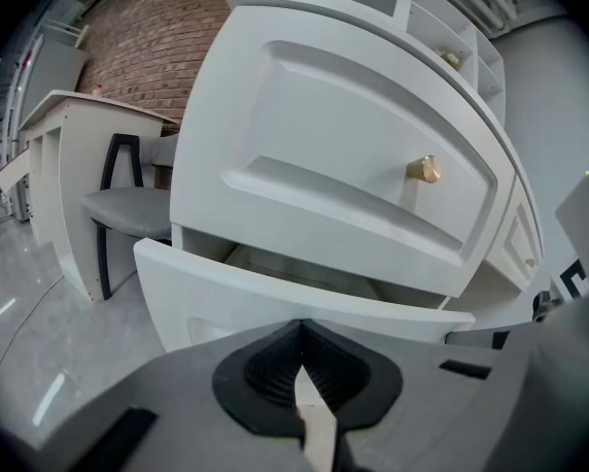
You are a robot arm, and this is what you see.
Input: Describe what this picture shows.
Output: A wide-angle view over a gripper shows a white cabinet with a partly open drawer, with a chair, a desk and a brick wall in the background.
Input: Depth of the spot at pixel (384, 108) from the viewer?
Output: Its depth is about 91 millimetres.
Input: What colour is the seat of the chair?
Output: The seat of the chair is grey.
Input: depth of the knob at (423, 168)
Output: 86 millimetres or so.
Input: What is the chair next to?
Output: The chair is next to a pale desk or table on the left side.
